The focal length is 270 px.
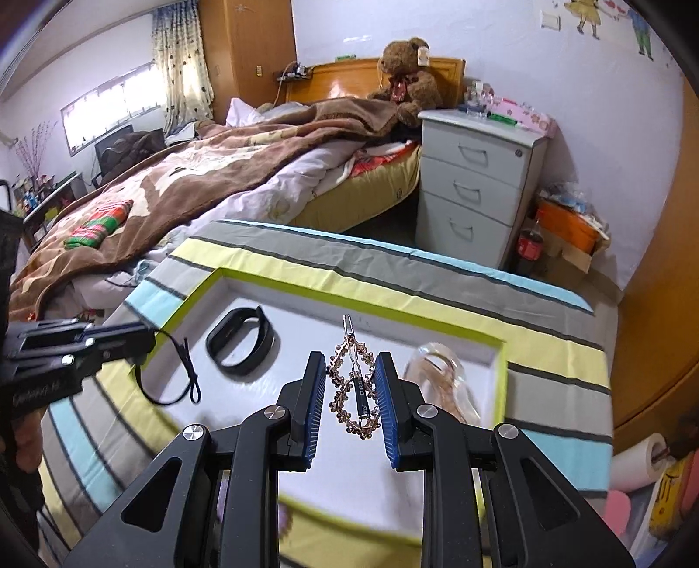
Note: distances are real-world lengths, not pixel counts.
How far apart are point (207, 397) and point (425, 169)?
953 mm

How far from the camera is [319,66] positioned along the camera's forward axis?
135.1 cm

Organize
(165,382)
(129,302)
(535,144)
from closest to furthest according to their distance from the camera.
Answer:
(165,382) < (129,302) < (535,144)

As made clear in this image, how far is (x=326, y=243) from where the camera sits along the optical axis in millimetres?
328

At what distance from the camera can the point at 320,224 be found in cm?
76.9

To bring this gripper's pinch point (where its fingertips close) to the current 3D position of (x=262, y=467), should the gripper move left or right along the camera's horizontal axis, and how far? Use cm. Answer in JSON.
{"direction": "left", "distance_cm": 2.3}

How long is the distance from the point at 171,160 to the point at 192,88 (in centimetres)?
148.0

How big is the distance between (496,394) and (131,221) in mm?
869

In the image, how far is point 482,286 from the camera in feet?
0.856

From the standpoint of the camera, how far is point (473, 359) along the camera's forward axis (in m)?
0.200

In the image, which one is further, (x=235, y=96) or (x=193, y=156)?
(x=235, y=96)

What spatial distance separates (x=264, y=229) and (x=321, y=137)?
0.526 m

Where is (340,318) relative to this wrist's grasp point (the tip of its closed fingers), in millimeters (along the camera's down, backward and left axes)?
(-15, -104, 7)

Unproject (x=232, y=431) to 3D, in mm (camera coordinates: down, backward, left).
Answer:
(44, -71, 36)

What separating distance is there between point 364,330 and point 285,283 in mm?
80

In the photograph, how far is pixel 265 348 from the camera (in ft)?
0.696

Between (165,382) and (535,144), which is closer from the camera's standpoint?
(165,382)

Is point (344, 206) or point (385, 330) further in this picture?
point (344, 206)

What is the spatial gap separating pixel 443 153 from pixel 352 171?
12.62 inches

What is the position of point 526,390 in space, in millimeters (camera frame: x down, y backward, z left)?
(80, -176, -148)

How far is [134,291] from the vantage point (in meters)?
0.294

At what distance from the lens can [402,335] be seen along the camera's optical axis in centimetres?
21.7

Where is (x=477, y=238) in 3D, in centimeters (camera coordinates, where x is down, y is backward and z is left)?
(-19.9, -87.9, -47.0)

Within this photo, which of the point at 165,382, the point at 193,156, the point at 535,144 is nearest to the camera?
the point at 165,382

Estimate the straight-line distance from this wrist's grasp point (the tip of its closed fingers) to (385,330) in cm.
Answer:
9.7

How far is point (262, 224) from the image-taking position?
37.7 centimetres

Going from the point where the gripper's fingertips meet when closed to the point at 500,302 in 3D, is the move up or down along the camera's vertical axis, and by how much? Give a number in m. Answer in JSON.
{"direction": "up", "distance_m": 0.027}
